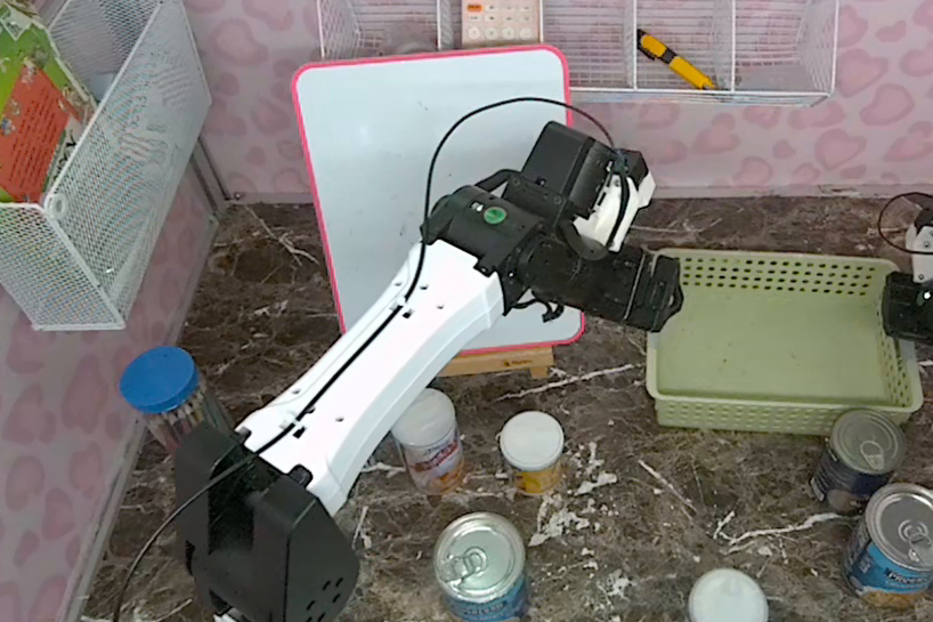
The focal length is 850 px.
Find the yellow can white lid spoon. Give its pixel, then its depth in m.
(725, 607), 0.733 m
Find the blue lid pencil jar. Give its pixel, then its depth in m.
(162, 384), 0.801 m
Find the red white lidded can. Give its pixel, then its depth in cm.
(429, 438), 86.3 cm
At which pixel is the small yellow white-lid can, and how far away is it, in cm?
(533, 443), 90.7 cm
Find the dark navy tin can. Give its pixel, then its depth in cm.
(862, 447), 86.2 cm
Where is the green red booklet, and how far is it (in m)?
(10, 110), 0.749 m
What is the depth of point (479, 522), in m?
0.81
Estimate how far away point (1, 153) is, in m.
0.73
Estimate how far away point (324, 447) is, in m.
0.48
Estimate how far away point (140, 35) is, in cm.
83.9
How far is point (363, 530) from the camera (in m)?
0.92
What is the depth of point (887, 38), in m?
1.08
